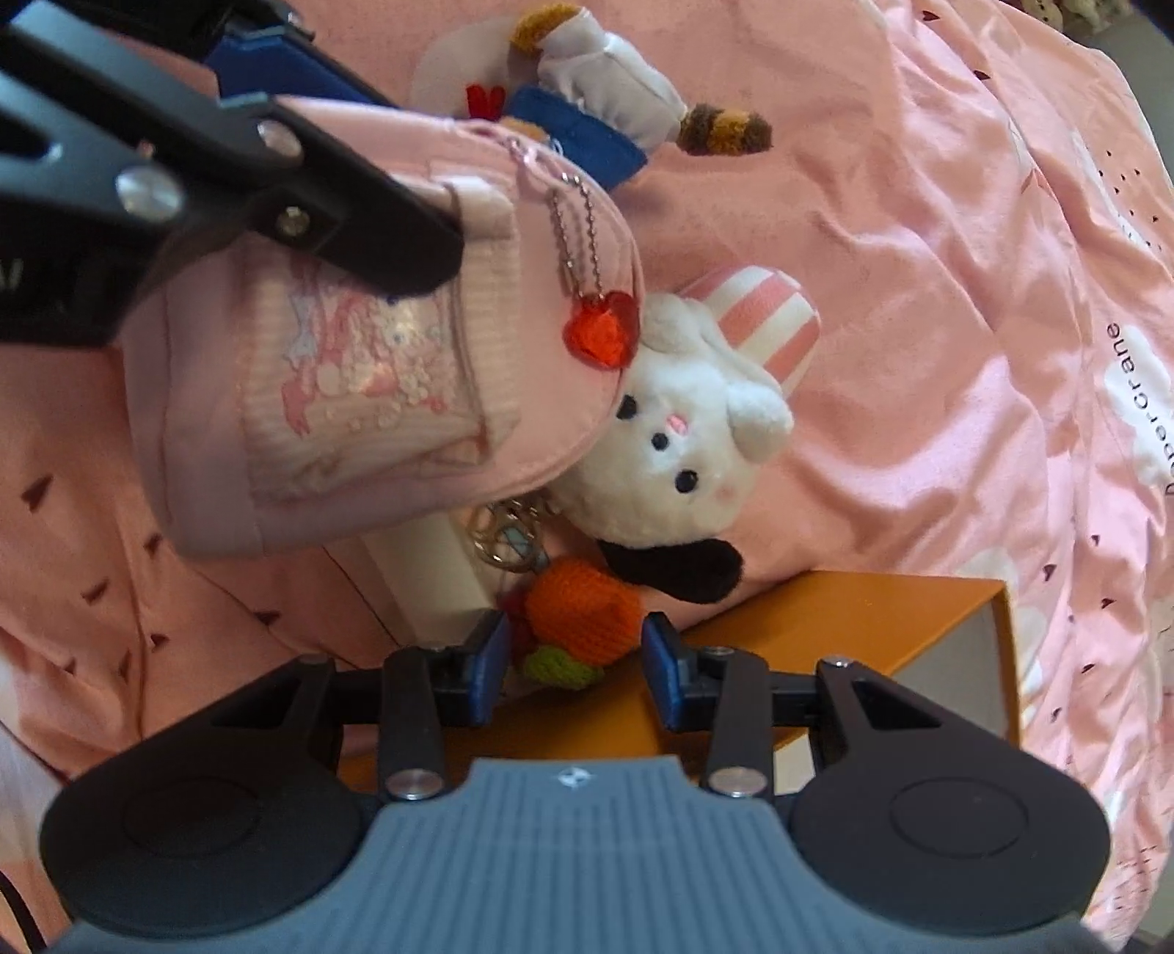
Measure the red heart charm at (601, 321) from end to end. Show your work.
True size: about 1.7 cm
Edge pixels: (601, 297), (601, 368)
Size in pixels = 368 - 297 = 71 px
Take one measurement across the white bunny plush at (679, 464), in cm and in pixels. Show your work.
True size: about 8.1 cm
Edge pixels: (621, 578), (738, 350)
Size in pixels = sqrt((738 - 621)^2 + (578 - 350)^2) = 256 px
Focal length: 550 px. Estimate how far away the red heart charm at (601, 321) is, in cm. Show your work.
Distance from the camera = focal length * true size / size in pixels = 550 * 1.7 / 71 = 13.2 cm
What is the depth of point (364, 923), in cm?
3.4
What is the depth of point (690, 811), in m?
0.049
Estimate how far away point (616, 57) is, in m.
0.110
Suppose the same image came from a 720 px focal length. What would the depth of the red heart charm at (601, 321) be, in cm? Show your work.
Distance from the camera = focal length * true size / size in pixels = 720 * 1.7 / 71 = 17.2 cm
